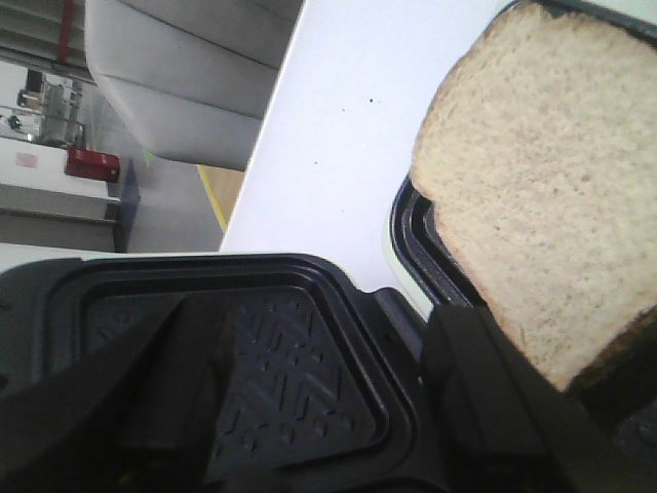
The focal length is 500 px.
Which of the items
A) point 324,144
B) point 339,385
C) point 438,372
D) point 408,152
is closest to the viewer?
point 438,372

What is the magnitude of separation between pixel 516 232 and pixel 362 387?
90 mm

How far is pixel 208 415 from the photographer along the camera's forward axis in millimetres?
95

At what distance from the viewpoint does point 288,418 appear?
197 mm

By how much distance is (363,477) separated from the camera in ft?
0.592

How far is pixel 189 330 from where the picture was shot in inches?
4.01

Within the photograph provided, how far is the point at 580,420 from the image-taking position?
3.05 inches

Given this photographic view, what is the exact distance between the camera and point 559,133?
18.9cm

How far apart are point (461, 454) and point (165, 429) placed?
48 millimetres

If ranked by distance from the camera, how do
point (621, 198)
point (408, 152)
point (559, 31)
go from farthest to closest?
point (408, 152), point (559, 31), point (621, 198)

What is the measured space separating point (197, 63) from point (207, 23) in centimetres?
8.6

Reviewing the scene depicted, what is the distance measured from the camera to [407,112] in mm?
365

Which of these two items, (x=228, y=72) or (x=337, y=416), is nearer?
(x=337, y=416)

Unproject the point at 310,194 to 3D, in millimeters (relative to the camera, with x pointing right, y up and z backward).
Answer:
(-18, 27, -471)

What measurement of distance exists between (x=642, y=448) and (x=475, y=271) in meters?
0.081

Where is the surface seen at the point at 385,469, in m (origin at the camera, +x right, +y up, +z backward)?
(0.020, -0.089, -0.184)

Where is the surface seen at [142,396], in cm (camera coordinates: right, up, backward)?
(-3.1, -2.8, -8.3)

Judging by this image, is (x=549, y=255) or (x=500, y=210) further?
(x=500, y=210)

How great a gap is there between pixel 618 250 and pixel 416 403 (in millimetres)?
98

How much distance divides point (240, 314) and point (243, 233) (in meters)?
0.351

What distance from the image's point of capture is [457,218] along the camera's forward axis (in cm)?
22.1

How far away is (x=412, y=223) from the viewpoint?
26.3 centimetres

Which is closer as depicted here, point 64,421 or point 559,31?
point 64,421
